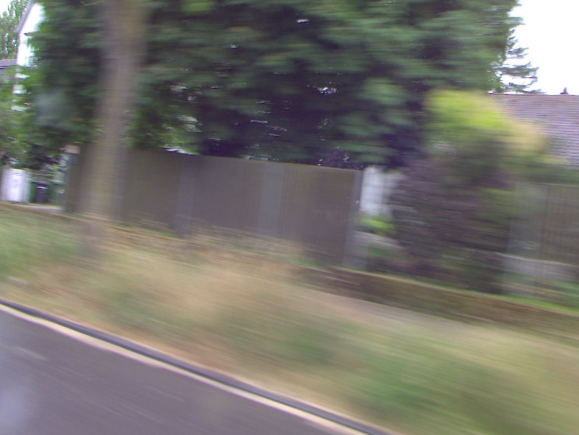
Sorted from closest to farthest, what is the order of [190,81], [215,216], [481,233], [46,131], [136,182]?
[481,233] < [190,81] < [215,216] < [136,182] < [46,131]

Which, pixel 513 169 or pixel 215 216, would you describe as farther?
pixel 215 216

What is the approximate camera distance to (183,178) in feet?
38.4

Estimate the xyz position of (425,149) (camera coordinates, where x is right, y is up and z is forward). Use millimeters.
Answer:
(3342, 1589, 13800)

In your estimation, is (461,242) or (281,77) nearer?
(461,242)

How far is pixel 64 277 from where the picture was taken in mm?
7160

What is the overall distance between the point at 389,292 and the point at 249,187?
11.4ft

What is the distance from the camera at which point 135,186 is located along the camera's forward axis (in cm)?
1252

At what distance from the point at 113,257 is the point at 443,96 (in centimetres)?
596

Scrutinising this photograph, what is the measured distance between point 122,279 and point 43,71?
7.65m

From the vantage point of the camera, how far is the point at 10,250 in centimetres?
797

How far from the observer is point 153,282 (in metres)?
6.33

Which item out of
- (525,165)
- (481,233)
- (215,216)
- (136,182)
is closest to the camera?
(481,233)

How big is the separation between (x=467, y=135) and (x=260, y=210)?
386 cm

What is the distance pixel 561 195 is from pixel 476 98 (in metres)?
3.01

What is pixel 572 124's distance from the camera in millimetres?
23408

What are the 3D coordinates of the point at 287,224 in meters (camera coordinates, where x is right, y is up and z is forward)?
(-0.02, -0.12, 10.18)

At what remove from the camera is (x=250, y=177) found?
10.7m

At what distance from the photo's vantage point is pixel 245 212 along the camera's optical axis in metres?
10.7

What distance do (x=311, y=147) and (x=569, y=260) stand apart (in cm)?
547

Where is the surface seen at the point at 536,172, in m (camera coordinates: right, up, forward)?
(3.80, 0.66, 8.59)

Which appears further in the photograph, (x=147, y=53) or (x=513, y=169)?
(x=147, y=53)

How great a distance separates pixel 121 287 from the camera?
676cm
